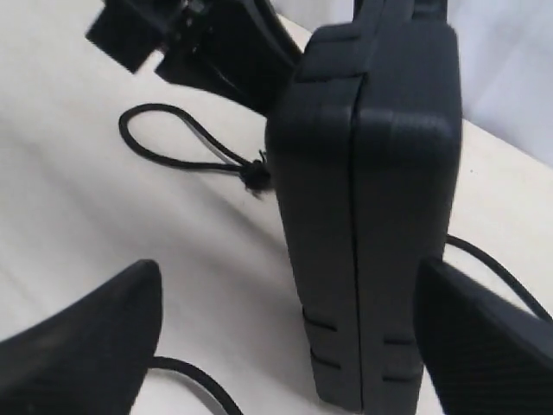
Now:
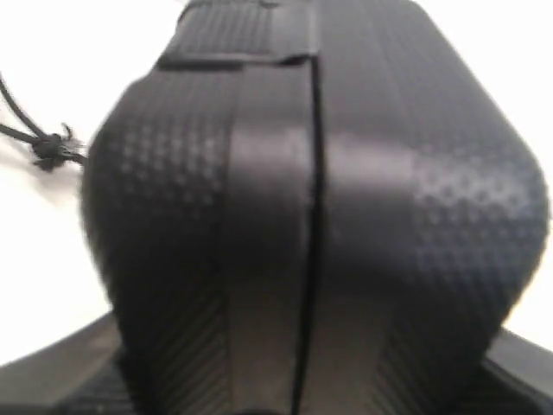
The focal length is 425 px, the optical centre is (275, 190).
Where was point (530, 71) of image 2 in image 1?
out of view
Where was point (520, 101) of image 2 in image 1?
out of view
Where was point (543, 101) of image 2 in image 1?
out of view
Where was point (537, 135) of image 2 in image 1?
out of view
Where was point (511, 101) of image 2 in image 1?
out of view
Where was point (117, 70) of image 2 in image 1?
hidden
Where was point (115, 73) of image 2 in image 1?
hidden
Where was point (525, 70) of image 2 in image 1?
out of view
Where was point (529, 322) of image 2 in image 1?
out of view
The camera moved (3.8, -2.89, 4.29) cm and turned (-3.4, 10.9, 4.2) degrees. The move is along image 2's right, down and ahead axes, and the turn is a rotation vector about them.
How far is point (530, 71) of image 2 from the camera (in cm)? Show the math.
In image 1: out of view, so can't triangulate
Depth by eye ≈ 41.8 cm
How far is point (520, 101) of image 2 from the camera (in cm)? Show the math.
In image 1: out of view, so can't triangulate
Depth by eye ≈ 43.8 cm
